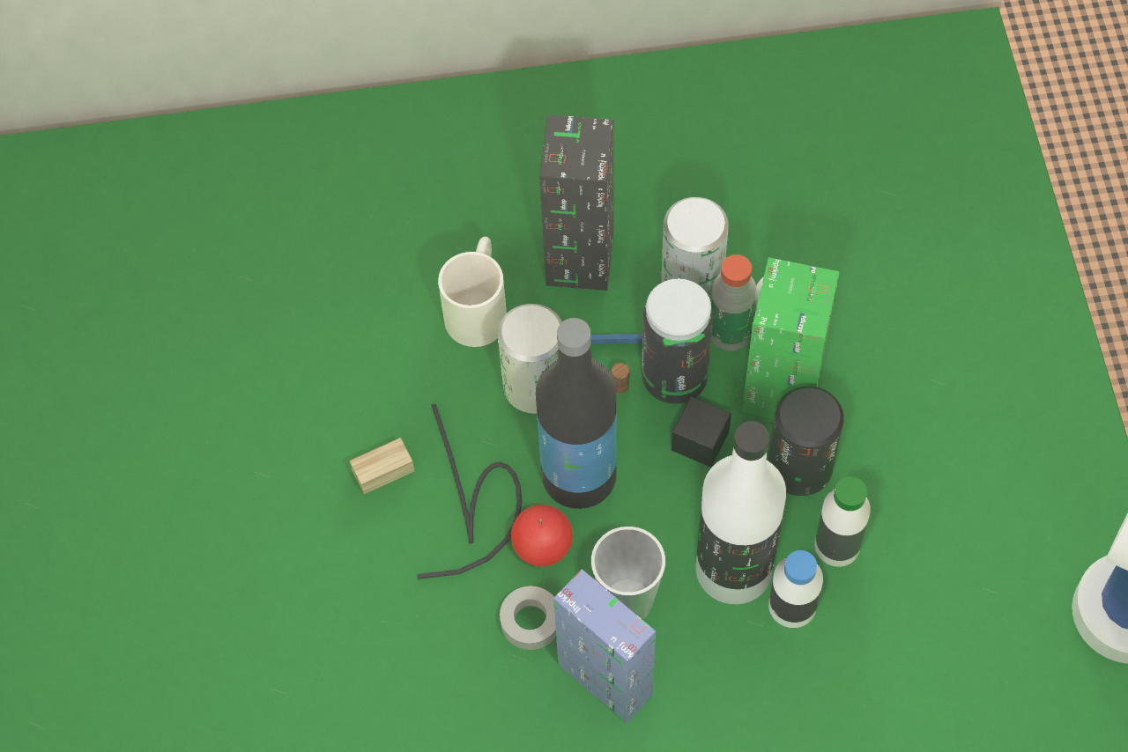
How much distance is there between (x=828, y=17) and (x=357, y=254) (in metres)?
0.610

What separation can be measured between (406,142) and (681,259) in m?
0.379

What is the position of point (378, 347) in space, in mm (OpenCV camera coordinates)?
(-195, -30, 2153)

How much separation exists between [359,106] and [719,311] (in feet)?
1.650

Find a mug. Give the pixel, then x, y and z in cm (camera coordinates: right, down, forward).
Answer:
(472, 296), at (-9.7, -8.5, 217.4)

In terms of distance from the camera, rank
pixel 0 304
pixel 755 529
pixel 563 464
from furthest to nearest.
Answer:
1. pixel 0 304
2. pixel 563 464
3. pixel 755 529

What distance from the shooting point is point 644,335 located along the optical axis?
2027 millimetres

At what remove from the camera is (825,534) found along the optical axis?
197.8 cm

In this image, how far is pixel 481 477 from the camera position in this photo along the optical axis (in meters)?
2.075

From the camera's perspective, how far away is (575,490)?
202.1 cm

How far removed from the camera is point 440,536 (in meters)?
2.051

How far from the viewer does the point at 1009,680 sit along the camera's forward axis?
1969mm

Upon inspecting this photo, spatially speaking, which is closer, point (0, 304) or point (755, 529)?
point (755, 529)

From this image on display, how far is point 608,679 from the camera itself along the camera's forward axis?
1.888 metres

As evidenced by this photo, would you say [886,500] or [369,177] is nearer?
[886,500]

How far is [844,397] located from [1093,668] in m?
0.369

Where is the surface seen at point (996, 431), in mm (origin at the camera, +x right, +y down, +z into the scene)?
(442, 57, 2091)

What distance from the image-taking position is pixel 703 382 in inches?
82.61
